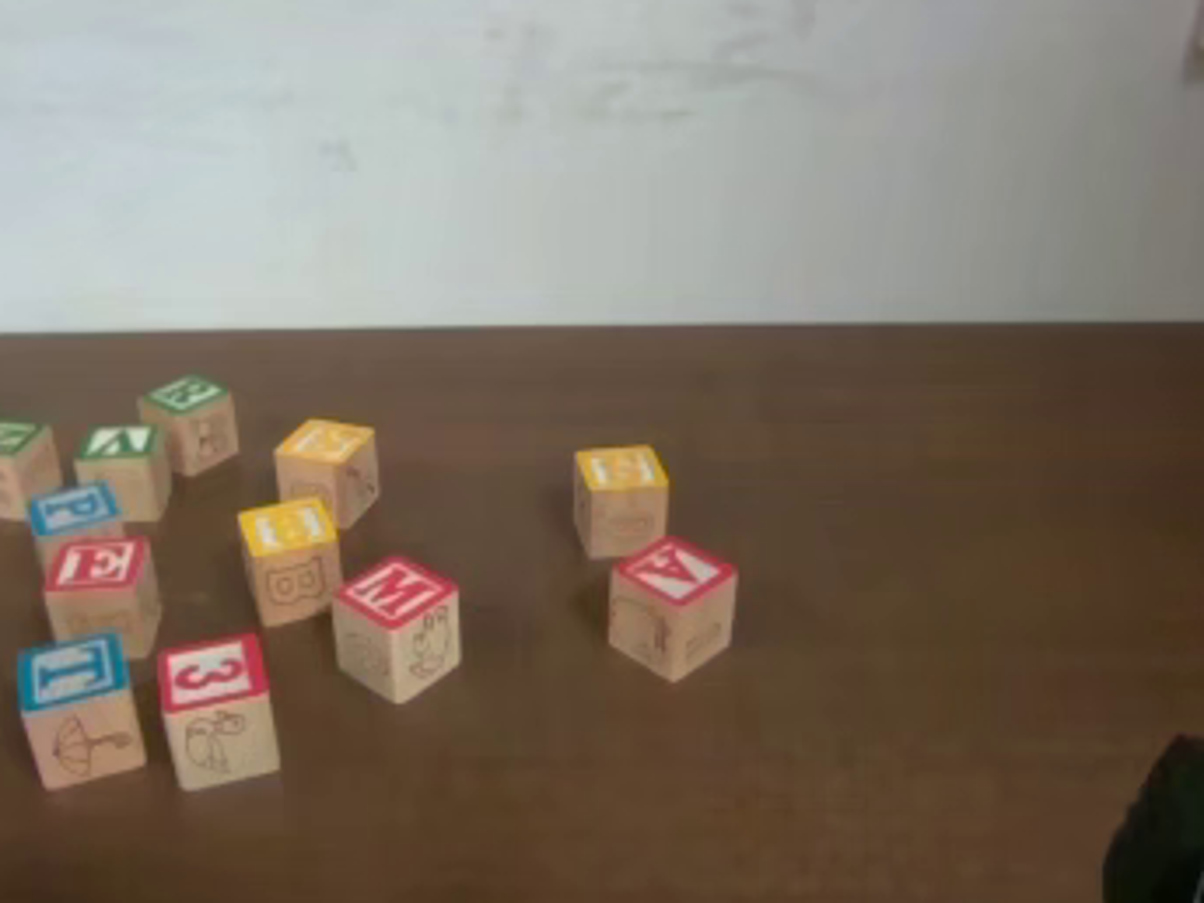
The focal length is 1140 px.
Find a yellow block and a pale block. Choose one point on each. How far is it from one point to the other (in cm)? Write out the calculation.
Yellow block: at (281, 530), depth ≈ 39.9 cm
Pale block: at (670, 621), depth ≈ 36.0 cm
Gap in the image plane ≈ 13.2 cm
Depth gap = 39.9 - 36.0 = 3.9 cm
Distance = √(gap in the image plane² + depth gap²) = √(13.2² + 3.9²) = 13.8 cm
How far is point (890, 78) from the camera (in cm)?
55.8
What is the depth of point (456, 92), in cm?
56.6
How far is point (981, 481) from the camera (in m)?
0.47
